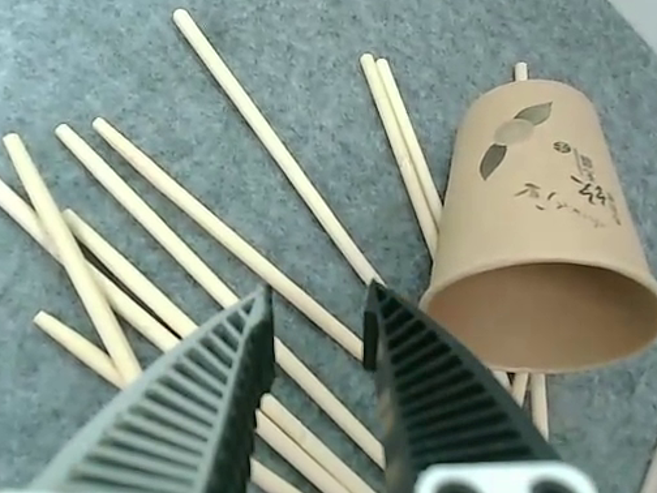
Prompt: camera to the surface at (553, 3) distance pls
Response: Roughly 0.289 meters.

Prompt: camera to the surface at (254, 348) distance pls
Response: Roughly 0.112 meters.

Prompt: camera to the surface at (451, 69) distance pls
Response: Roughly 0.252 meters.

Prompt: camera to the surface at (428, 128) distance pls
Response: Roughly 0.240 meters.

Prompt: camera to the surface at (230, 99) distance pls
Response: Roughly 0.208 meters.

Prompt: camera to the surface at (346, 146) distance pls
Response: Roughly 0.222 meters.

